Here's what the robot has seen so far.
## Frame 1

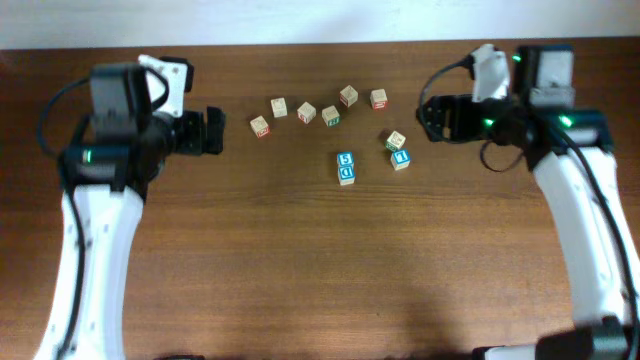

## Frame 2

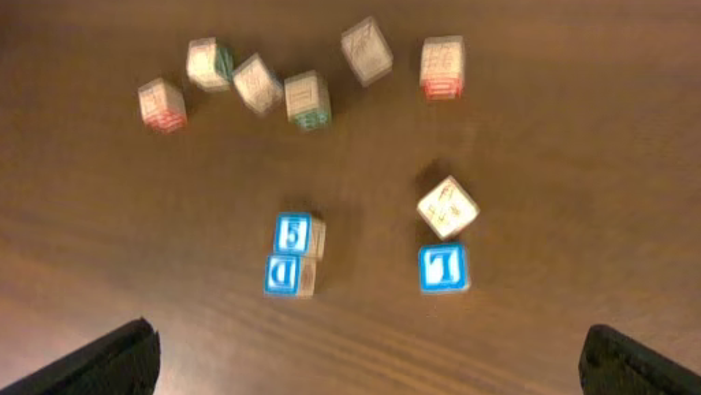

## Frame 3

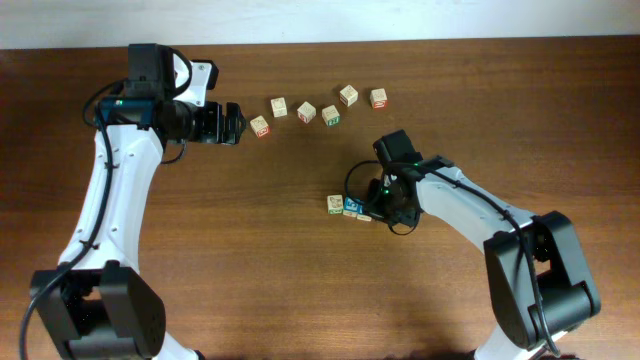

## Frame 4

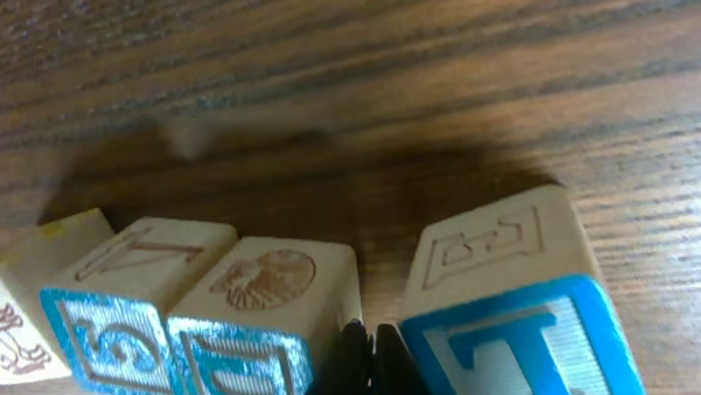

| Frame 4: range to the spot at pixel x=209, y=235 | 0.109 m |
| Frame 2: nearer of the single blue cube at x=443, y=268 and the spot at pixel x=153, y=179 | the single blue cube at x=443, y=268 |
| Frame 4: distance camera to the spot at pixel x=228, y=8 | 0.090 m |
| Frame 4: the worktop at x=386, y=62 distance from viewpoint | 0.086 m |
